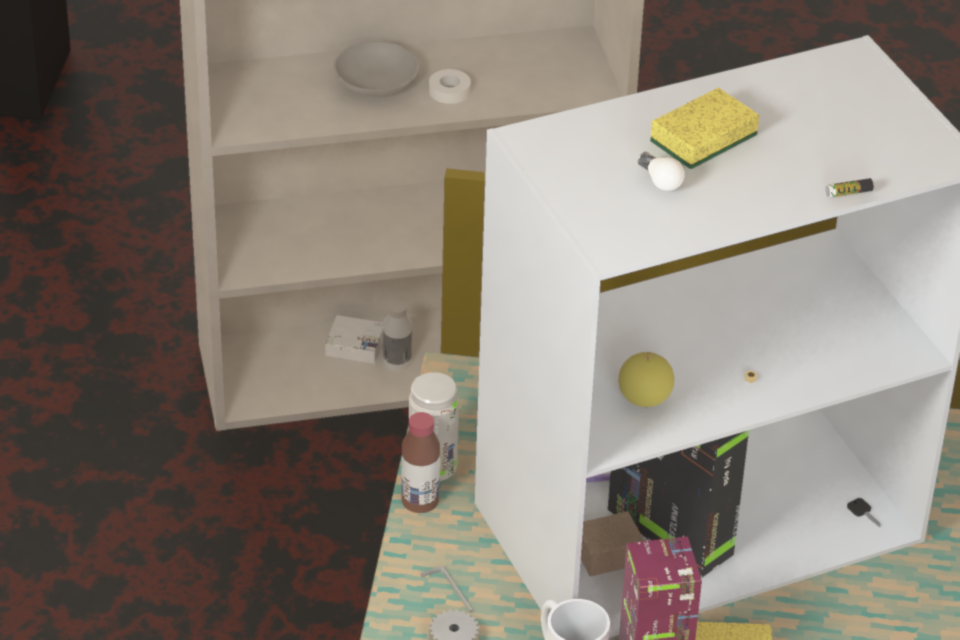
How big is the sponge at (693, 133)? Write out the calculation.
True size ≈ 10.8 cm
Opposite edges: (662, 149), (746, 107)
Apparent size = √((746 − 662)² + (149 − 107)²) = 94 px
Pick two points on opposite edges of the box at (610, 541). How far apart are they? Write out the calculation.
True size ≈ 6.4 cm
Opposite edges: (604, 517), (617, 569)
Apparent size = √((617 − 604)² + (569 − 517)²) = 54 px
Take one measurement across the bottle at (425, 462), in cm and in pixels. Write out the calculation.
True size ≈ 4.5 cm
Opposite edges: (402, 462), (439, 462)
Apparent size = 439 − 402 = 37 px
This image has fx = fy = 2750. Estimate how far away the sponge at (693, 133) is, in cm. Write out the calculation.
Distance from the camera = focal length × true size / apparent size = 2750 × 10.8 / 94 = 316.0 cm
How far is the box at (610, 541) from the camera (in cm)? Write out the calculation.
Distance from the camera = focal length × true size / apparent size = 2750 × 6.4 / 54 = 325.9 cm
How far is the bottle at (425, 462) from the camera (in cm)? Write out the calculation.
Distance from the camera = focal length × true size / apparent size = 2750 × 4.5 / 37 = 334.5 cm
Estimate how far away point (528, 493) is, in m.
3.185
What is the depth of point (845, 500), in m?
3.393
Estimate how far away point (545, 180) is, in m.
2.942
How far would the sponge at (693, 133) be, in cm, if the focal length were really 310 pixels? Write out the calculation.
Distance from the camera = focal length × true size / apparent size = 310 × 10.8 / 94 = 35.6 cm
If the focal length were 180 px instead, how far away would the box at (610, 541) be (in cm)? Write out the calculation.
Distance from the camera = focal length × true size / apparent size = 180 × 6.4 / 54 = 21.3 cm
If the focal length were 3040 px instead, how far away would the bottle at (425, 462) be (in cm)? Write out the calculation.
Distance from the camera = focal length × true size / apparent size = 3040 × 4.5 / 37 = 369.7 cm
